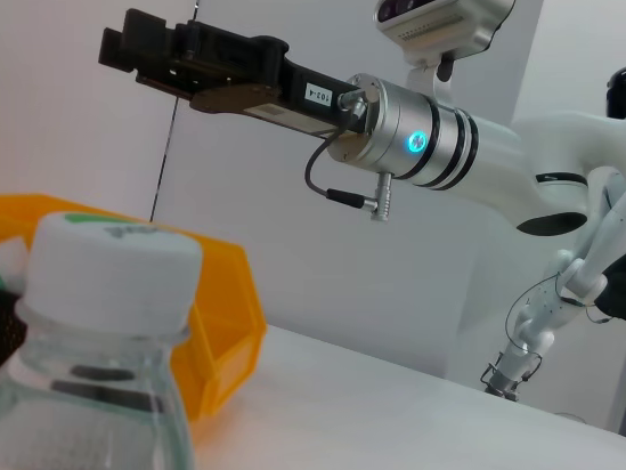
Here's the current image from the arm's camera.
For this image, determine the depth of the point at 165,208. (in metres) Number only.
0.875
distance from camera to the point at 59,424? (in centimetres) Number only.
13.1
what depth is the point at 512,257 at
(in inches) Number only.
97.2
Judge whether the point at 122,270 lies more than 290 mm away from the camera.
nope
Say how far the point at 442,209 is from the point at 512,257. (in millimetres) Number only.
1756
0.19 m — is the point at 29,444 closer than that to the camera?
yep
